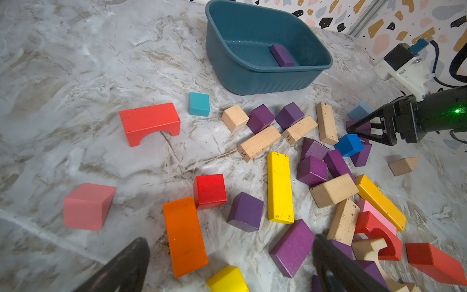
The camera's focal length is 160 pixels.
Operator: If you set aside whichever of the light blue block near <198, 98> and the orange block near <188, 256> is farther from the camera, is the light blue block near <198, 98> what remains?
Robot: No
Operator: After trading the spots of the yellow bar near <370, 193> and the orange block near <188, 256>, which way would the orange block near <188, 256> have moved in the picture, left or right?
Robot: Right
Operator: If the arm drove the camera straight at either of the yellow bar near <370, 193> or the orange block near <188, 256> at the same speed, which would leave more time to stop before impact?
Robot: The yellow bar
Operator: Splitting the image with a vertical line between the light blue block near <198, 98> and the yellow bar near <370, 193>, is the light blue block near <198, 98> in the left or right part?
Robot: Left
Operator: When handing tools across in bottom-to-top image order, which of the light blue block near <198, 98> or the orange block near <188, 256> passes over first?
Robot: The orange block
